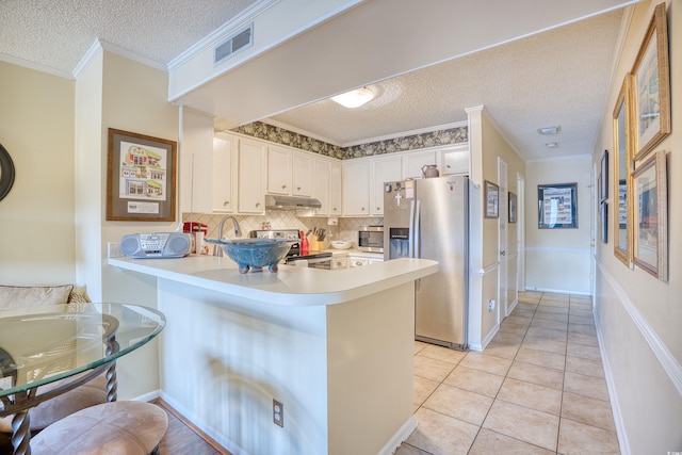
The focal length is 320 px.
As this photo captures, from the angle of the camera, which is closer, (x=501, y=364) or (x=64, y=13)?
(x=64, y=13)

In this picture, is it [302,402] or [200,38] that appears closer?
[302,402]

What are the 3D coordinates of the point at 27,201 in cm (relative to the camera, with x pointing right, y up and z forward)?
(-222, 18, 227)

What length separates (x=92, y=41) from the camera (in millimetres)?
2039

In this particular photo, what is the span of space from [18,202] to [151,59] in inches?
53.9

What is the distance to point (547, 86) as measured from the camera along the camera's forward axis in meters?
2.74

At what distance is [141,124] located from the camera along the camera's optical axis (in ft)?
7.39

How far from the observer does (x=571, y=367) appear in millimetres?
2881

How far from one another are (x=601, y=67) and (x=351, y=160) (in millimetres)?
3021

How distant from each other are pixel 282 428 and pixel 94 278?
1.69m

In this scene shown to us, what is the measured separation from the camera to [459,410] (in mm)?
2209

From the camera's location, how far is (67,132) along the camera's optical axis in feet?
8.01

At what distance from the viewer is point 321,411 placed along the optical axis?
1.36 metres

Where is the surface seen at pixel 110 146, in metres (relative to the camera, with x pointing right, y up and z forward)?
(-1.51, 0.53, 2.10)

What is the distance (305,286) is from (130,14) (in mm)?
1826

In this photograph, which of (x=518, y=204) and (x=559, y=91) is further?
(x=518, y=204)

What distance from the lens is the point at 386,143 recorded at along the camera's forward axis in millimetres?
4574

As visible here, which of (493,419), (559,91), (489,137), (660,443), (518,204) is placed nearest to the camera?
(660,443)

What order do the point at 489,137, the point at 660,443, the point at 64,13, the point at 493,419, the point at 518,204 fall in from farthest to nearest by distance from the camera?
the point at 518,204 > the point at 489,137 > the point at 493,419 > the point at 64,13 > the point at 660,443

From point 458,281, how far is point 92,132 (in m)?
3.31

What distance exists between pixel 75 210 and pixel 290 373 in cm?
221

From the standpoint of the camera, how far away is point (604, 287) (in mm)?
3012

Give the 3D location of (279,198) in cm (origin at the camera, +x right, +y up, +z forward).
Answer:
(-72, 34, 377)
